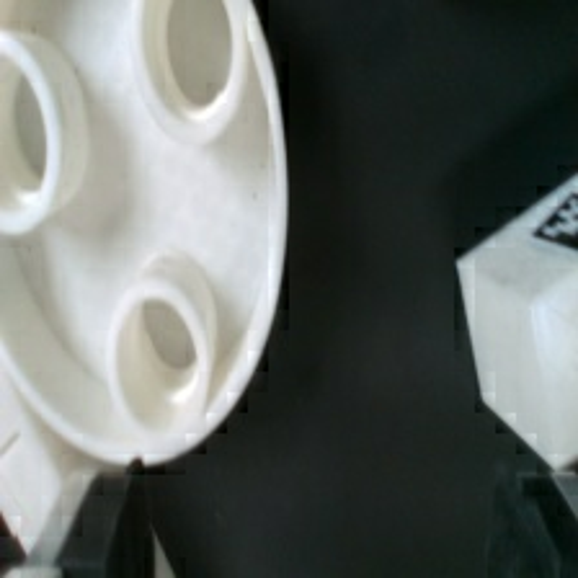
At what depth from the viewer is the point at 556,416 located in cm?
13.1

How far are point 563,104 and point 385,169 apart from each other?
66 mm

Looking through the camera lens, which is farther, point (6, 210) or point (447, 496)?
point (447, 496)

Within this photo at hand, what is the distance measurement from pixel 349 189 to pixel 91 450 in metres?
0.103

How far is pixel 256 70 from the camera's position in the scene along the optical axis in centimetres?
13.3

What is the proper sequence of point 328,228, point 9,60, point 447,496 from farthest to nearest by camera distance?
point 447,496, point 328,228, point 9,60

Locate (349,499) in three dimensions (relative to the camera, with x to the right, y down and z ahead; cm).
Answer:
(2.4, 5.2, 17.6)

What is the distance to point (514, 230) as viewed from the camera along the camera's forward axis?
0.501 ft

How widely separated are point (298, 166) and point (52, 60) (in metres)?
0.082

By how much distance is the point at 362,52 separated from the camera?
0.480 feet

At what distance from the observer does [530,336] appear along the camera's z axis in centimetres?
12.9

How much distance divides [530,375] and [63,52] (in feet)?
0.540

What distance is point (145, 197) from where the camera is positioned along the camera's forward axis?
0.470 feet

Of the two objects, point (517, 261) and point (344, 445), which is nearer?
point (517, 261)

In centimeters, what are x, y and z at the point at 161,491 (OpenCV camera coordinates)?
(-5.6, 4.9, 17.3)

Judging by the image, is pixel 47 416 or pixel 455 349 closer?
pixel 47 416

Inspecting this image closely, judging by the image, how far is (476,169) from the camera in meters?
0.154

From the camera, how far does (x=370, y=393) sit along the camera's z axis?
16.8 centimetres

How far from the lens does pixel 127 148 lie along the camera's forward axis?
0.140 metres

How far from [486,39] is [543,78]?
23mm

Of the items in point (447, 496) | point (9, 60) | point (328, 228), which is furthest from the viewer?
point (447, 496)

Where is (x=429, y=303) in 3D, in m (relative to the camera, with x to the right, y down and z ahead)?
(0.054, 0.004, 0.162)

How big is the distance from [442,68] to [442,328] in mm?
57
